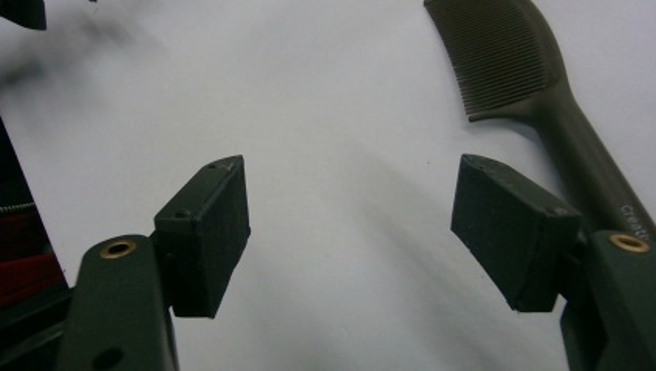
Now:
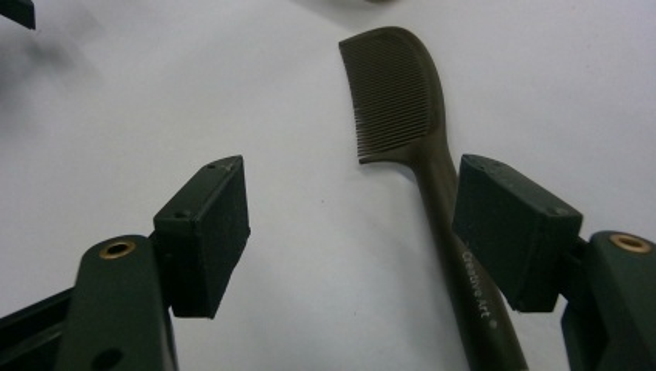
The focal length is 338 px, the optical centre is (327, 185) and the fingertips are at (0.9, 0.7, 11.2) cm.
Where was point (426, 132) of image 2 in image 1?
[544, 85]
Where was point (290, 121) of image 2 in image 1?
[379, 82]
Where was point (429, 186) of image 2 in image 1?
[560, 139]
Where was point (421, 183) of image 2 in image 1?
[548, 138]
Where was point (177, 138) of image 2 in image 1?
[253, 106]
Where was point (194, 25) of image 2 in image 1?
out of view
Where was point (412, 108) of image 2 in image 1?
[522, 63]
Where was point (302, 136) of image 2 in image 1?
[396, 97]
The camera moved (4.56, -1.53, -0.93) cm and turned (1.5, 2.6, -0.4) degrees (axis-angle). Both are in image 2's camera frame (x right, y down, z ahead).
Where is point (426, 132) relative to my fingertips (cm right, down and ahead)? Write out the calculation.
Match in image 1: (544, 85)
Lens distortion: small
Corrected for the turn = (544, 85) rotated by (-1.5, -2.6, 0.4) degrees = (522, 99)
Shift in x = 522 - 426 = 96 px
Pixels from centre = 522 - 327 = 195 px
Depth = (focal length * move right - pixels from centre * move ahead) / shift = (338 * 4.56 - 195 * (-0.93)) / 96 = (1541.28 - (-181.35)) / 96 = 1722.63 / 96 = 17.9 cm
Right of the camera = (x - centre x) * depth / focal length = (426 - 327) * 17.9 / 338 = 5.2 cm
Down from the camera = (y - centre y) * depth / focal length = (132 - 185) * 17.9 / 338 = -2.8 cm
From the fingertips = (right, down, depth) - fingertips = (5.2, -2.8, 17.9) - (0.9, 0.7, 11.2) = (4.3, -3.5, 6.7) cm
Would closing now pinch that exact spot? no
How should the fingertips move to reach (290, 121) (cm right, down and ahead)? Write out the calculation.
Match in image 1: (379, 82)
Lens distortion: small
Corrected for the turn = (379, 82) rotated by (-1.5, -2.6, 0.4) degrees = (364, 92)
Shift in x = 364 - 290 = 74 px
Pixels from centre = 364 - 327 = 37 px
Depth = (focal length * move right - pixels from centre * move ahead) / shift = (338 * 4.56 - 37 * (-0.93)) / 74 = (1541.28 - (-34.41)) / 74 = 1575.69 / 74 = 21.3 cm
Right of the camera = (x - centre x) * depth / focal length = (290 - 327) * 21.3 / 338 = -2.3 cm
Down from the camera = (y - centre y) * depth / focal length = (121 - 185) * 21.3 / 338 = -4.0 cm
From the fingertips = (right, down, depth) - fingertips = (-2.3, -4.0, 21.3) - (0.9, 0.7, 11.2) = (-3.2, -4.7, 10.1) cm
Would closing now pinch that exact spot? no
